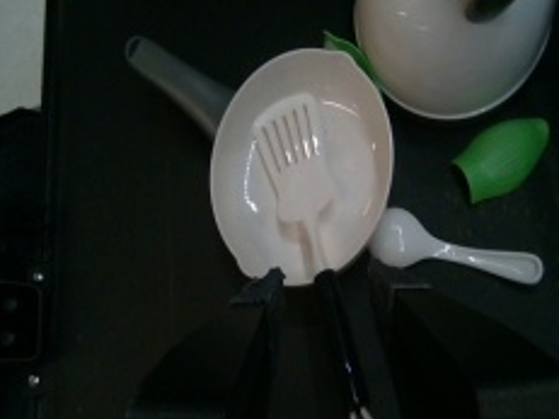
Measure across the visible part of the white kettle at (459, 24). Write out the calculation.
True size ≈ 11.8 cm
Edges: (354, 24), (550, 24)
Size in the image = 550 - 354 = 196 px
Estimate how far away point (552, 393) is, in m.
0.073
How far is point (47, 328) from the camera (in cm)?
28.8
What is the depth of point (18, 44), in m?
1.294
